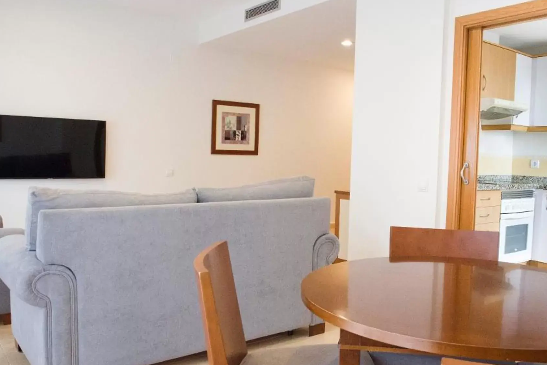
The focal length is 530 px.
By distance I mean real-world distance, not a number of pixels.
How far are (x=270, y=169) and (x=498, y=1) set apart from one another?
4127 mm

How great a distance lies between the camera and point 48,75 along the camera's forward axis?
18.1 feet

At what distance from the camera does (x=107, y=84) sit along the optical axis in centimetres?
584

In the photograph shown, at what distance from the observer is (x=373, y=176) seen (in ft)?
12.9

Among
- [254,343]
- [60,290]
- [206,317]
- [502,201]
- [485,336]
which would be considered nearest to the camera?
[485,336]

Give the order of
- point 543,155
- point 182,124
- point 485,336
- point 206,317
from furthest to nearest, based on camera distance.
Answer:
point 182,124
point 543,155
point 206,317
point 485,336

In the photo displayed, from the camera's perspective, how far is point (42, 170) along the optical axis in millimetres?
5430

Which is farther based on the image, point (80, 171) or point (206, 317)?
point (80, 171)

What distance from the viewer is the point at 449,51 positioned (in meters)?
3.46

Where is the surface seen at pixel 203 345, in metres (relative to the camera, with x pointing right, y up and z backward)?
(-0.36, -0.85, -2.76)

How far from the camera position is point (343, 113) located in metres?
7.66

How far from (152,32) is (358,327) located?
5552 millimetres

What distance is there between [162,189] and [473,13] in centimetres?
401

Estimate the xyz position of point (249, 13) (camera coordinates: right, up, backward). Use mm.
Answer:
(-215, 1627, -5431)

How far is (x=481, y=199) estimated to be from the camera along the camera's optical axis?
3491 millimetres

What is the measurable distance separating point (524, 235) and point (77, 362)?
375cm

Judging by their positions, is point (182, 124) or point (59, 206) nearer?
point (59, 206)

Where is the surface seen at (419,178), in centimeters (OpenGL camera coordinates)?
(100, 3, -358)

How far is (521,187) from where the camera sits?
456 centimetres

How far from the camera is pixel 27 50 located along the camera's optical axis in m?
5.41

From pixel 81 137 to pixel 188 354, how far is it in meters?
3.42

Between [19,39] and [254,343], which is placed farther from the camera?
[19,39]

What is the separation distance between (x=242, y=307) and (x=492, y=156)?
6.79 feet
